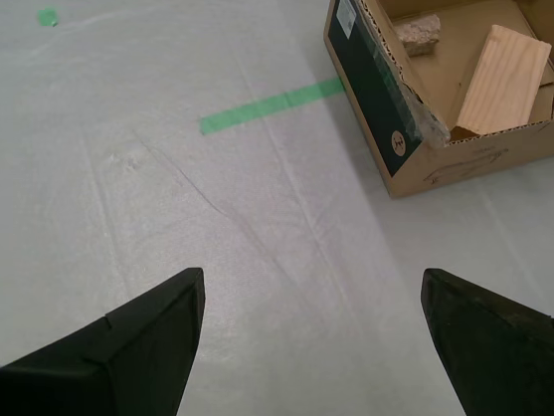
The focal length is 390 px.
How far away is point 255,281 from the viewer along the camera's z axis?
25.5 cm

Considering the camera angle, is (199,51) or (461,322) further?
(199,51)

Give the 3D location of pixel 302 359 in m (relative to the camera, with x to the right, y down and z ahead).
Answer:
(0.016, 0.095, 0.240)

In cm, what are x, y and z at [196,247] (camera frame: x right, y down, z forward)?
(-5.4, 2.6, 26.1)

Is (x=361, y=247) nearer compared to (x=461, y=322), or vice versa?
(x=461, y=322)

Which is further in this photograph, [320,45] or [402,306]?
[320,45]

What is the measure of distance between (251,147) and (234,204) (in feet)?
0.149

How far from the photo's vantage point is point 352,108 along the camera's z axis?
29.8 centimetres

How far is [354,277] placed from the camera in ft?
0.848

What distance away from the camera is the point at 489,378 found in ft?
0.250

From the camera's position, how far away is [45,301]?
0.807ft

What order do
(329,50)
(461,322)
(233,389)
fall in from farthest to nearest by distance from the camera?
(329,50)
(233,389)
(461,322)

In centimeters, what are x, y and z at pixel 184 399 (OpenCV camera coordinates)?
(-5.6, 11.5, 23.0)

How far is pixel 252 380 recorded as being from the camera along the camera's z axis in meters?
0.235

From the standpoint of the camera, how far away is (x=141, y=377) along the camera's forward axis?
6.7cm

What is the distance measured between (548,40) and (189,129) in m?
0.301

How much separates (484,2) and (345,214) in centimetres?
23.6

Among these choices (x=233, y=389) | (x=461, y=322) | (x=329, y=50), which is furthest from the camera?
(x=329, y=50)

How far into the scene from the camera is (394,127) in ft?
0.788

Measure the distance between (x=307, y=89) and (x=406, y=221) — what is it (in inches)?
4.95

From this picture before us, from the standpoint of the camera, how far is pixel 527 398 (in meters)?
0.066

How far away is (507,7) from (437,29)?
88 millimetres

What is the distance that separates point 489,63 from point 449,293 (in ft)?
0.815
